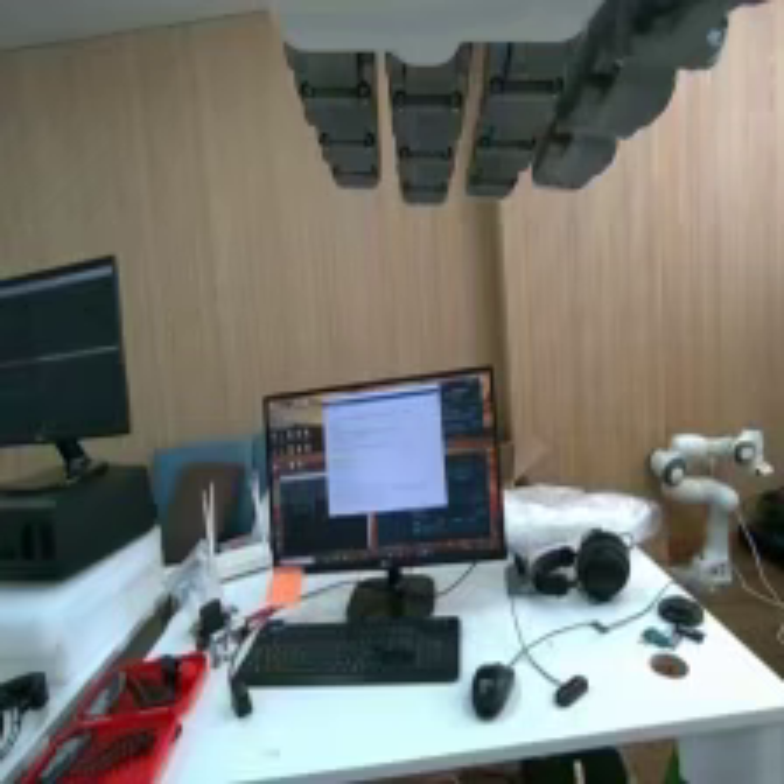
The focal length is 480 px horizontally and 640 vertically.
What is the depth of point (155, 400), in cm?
270.4
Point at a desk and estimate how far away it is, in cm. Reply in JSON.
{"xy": [540, 736], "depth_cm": 73.4}
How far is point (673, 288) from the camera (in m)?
2.564
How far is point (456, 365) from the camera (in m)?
2.708
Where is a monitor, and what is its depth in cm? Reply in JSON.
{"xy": [386, 470], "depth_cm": 109.9}
